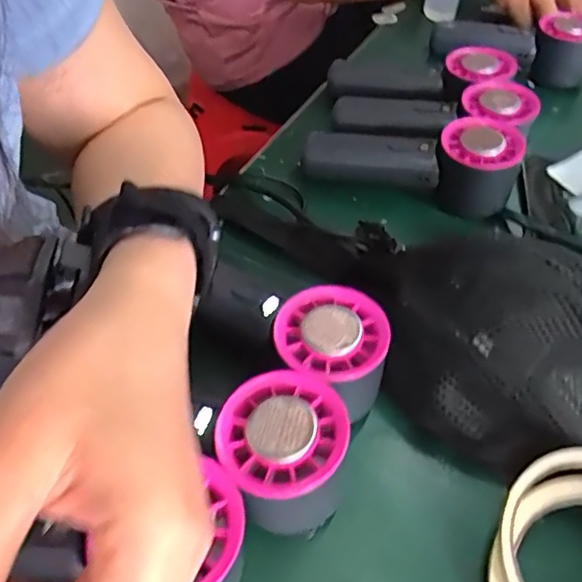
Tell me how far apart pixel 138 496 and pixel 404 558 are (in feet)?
0.559

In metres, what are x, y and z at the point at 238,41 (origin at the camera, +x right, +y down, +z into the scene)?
(-0.073, -0.350, 0.784)

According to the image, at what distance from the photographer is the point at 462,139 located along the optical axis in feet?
1.275

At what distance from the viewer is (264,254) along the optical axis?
0.383 m

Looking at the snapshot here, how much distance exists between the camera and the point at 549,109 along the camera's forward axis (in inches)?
19.78

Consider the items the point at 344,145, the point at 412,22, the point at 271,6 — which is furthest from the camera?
the point at 271,6

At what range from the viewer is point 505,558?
25.0 centimetres

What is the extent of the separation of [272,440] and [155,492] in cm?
10.5

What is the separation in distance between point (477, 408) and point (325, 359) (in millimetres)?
81

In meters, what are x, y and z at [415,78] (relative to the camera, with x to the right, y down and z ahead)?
(0.106, -0.179, 0.467)

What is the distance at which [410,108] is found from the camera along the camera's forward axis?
17.50 inches

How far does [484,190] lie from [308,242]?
0.130 m

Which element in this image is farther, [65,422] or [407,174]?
[407,174]

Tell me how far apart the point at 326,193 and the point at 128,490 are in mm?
316

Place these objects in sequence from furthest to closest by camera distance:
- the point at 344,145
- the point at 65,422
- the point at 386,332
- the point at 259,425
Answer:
the point at 344,145
the point at 386,332
the point at 259,425
the point at 65,422

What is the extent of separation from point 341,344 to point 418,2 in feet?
1.707

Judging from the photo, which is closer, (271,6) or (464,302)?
(464,302)

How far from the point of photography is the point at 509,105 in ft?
1.348

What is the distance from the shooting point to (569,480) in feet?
0.861

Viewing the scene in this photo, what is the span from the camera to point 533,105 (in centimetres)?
41.4

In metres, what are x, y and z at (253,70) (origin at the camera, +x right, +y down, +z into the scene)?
(-0.061, -0.368, 0.934)

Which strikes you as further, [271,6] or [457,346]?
[271,6]

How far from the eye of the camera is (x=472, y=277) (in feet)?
0.960
